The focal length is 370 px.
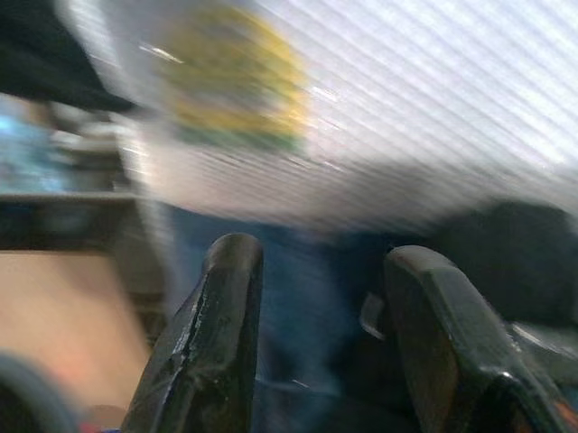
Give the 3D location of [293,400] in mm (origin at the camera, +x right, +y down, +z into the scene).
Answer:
(3, 210, 415)

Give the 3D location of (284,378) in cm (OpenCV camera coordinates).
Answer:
(-0.7, 17.6, 39.8)

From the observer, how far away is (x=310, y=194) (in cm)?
26.2

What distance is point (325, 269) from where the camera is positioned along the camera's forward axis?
1.041ft

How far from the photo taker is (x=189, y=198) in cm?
28.7

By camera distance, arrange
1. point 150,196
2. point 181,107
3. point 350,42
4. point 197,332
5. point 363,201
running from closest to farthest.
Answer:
point 197,332
point 350,42
point 181,107
point 363,201
point 150,196

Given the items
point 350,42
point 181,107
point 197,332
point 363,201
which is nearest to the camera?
point 197,332

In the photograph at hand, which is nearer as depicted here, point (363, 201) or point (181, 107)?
point (181, 107)

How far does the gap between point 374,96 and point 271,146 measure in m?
0.071

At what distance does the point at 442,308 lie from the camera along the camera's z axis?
67 mm

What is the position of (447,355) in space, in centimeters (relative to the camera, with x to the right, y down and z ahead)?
(2.6, 2.4, 6.2)

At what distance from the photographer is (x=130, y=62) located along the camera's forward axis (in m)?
0.209

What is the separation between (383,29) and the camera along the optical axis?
18.1 cm

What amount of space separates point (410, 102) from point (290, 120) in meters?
0.070

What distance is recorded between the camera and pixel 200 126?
23.3cm

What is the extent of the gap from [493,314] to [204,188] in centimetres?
23.7

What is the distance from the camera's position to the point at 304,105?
0.213 meters

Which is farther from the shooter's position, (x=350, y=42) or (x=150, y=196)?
(x=150, y=196)

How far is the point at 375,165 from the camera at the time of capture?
236mm

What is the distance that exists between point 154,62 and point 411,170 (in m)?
0.168

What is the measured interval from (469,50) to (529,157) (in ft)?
0.273

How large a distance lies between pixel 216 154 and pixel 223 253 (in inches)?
7.04
